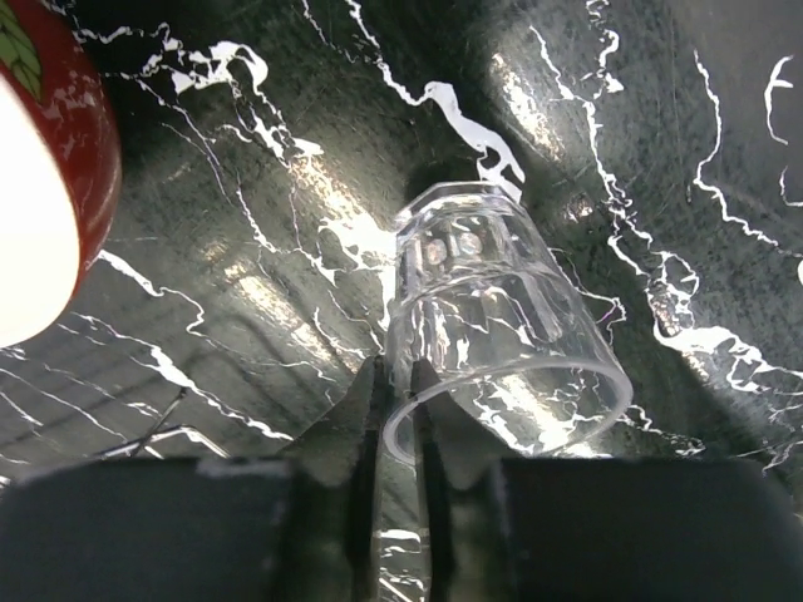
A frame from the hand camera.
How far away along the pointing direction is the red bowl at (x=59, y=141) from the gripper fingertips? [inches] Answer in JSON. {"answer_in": 0.6}
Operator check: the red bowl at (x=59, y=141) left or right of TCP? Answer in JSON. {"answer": "left"}
